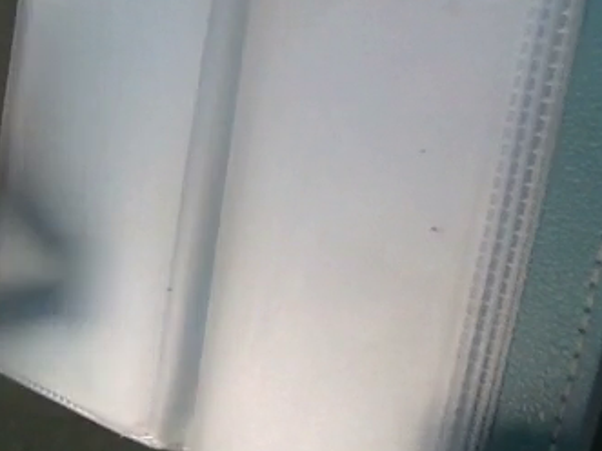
Would you say the spot at pixel (22, 370) lies more than 30 cm from where the camera is? Reply YES or NO.

NO

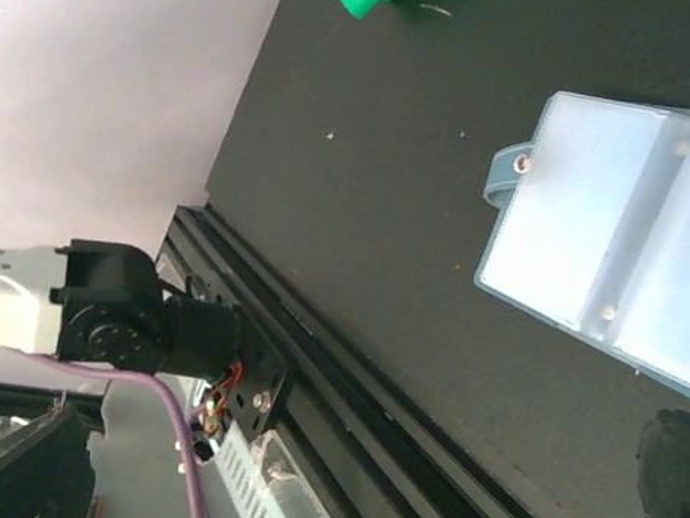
Would you say the spot at pixel (44, 388) lies more than 180 cm from where the camera is? Reply YES or NO.

NO

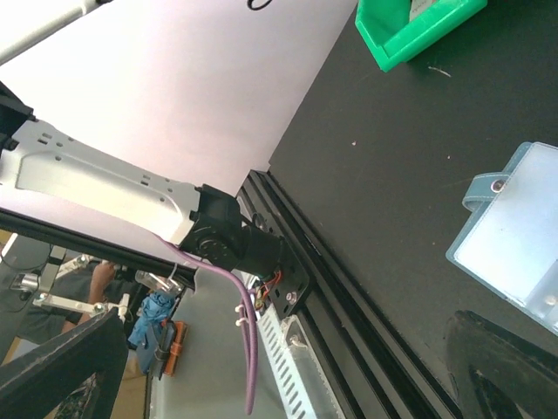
Would you say the spot at pixel (265, 194) lies more than 35 cm from where the camera is? Reply YES or NO.

YES

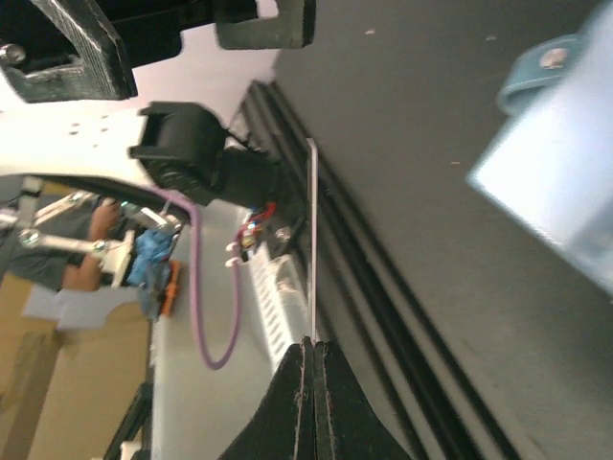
Would you say the spot at pixel (88, 364) lies more than 140 cm from where the camera is? Reply YES or NO.

YES

